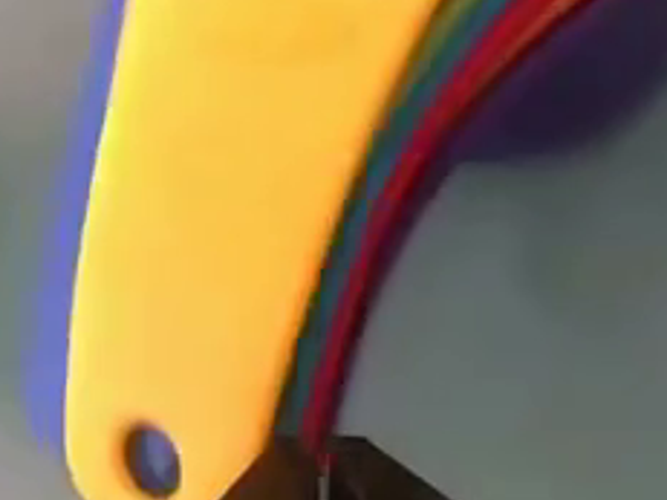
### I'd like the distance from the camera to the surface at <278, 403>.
10.4 cm

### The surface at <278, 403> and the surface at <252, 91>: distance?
3.5 cm

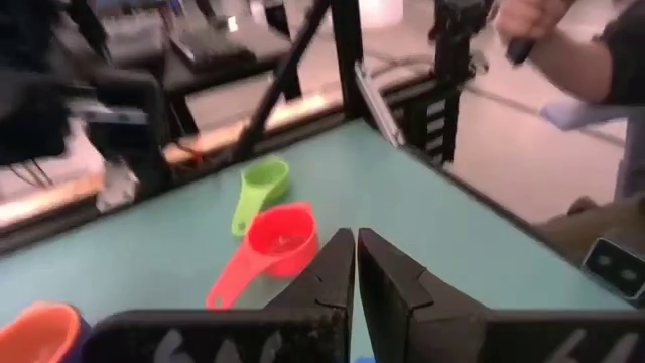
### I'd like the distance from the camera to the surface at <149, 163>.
48.2 cm

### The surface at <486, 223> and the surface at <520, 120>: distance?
209.2 cm

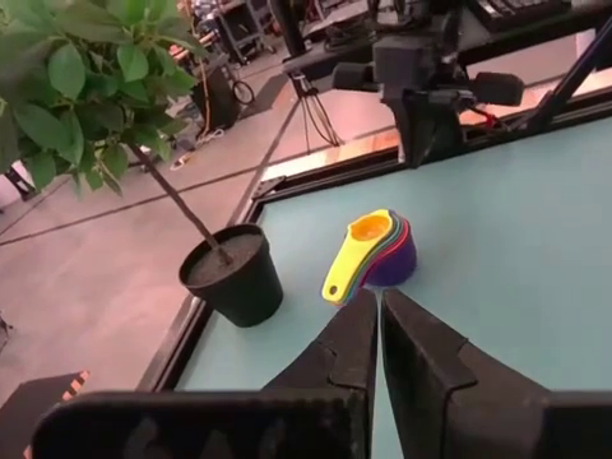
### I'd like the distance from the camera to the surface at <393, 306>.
9.0 cm

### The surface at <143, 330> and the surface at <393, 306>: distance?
242.7 cm

